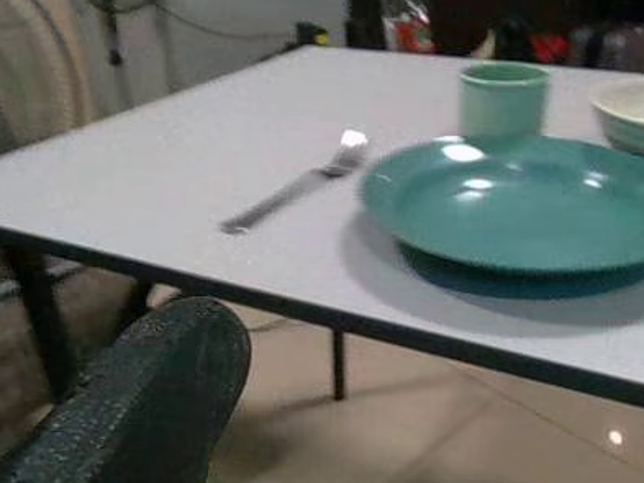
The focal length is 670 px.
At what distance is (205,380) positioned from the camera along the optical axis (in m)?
0.083

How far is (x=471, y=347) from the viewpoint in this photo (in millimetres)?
364

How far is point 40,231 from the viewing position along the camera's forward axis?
0.543 m

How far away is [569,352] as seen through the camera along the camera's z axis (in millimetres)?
344

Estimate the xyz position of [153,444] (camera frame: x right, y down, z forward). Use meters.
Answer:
(-0.017, 0.021, 0.070)

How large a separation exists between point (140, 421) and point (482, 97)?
20.70 inches

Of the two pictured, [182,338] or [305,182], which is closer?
[182,338]

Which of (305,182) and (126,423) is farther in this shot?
(305,182)

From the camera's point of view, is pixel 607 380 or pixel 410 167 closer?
pixel 607 380

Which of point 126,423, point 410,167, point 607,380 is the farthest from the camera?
point 410,167

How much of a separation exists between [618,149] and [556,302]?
20.4cm

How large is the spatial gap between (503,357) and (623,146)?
0.853 ft

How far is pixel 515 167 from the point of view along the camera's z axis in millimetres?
532

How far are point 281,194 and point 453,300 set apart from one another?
20.5cm

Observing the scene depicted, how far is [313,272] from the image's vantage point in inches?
17.42

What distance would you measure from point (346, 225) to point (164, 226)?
0.139 metres

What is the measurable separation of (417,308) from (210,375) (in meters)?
0.317

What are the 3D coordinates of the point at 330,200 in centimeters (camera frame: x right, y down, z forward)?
(0.8, -3.2, 54.1)

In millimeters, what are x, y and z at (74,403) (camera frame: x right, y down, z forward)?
(-25, 17, 71)

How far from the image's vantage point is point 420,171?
1.724ft

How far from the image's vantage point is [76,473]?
0.200ft

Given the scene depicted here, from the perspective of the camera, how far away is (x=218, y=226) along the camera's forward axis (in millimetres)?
516

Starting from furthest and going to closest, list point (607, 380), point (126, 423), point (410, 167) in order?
point (410, 167) → point (607, 380) → point (126, 423)
